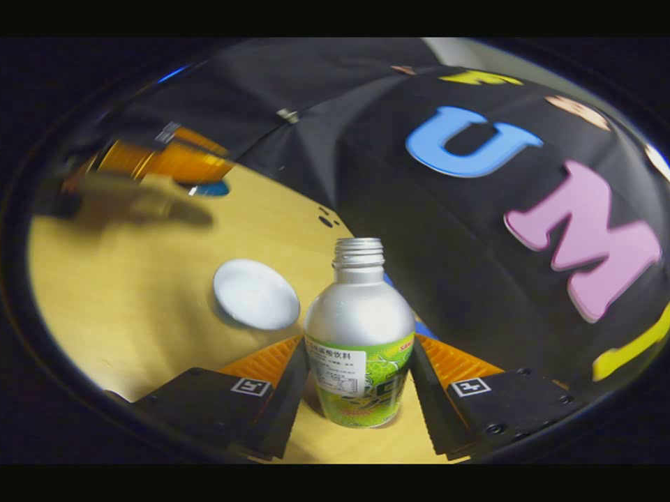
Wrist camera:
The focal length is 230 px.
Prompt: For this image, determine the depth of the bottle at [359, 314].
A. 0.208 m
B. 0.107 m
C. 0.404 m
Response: B

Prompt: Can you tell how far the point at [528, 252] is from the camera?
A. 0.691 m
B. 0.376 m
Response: B

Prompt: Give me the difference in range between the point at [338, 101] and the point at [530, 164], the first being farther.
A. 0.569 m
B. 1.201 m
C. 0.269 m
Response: C

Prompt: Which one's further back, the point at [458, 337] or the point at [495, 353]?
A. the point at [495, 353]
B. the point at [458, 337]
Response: B

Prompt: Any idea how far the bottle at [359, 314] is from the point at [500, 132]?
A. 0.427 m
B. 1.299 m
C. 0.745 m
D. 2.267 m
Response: C

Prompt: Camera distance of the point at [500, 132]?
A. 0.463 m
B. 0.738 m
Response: A

